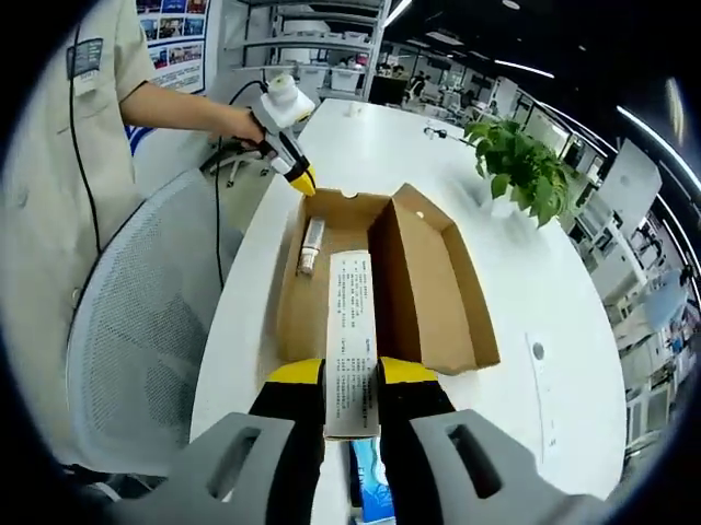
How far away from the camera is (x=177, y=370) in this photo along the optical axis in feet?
0.754

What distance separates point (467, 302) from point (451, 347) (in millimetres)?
118

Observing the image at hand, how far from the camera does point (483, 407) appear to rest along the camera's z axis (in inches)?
10.18

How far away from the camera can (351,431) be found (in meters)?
0.084

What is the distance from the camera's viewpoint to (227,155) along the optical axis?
190.2 cm

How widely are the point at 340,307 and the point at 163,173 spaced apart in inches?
75.74

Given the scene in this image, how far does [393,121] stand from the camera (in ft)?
3.608

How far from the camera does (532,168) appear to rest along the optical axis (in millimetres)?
423

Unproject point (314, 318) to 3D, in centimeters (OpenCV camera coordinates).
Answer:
(-5.3, 8.7, 32.4)

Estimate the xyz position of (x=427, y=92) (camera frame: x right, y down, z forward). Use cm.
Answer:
(198.4, -434.8, 464.3)

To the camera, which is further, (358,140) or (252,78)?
(252,78)

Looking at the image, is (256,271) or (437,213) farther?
(437,213)

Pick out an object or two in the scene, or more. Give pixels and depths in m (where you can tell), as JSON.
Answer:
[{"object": "grey mesh chair", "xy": [137, 339]}, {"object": "long white printed carton", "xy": [351, 337], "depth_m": 0.119}, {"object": "blue packet", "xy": [370, 492]}]

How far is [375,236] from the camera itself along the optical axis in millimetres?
444

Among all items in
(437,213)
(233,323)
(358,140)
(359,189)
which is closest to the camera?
(233,323)

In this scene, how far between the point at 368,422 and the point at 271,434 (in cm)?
5.5

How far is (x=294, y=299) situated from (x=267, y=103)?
296 mm

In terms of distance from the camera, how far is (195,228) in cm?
30.3
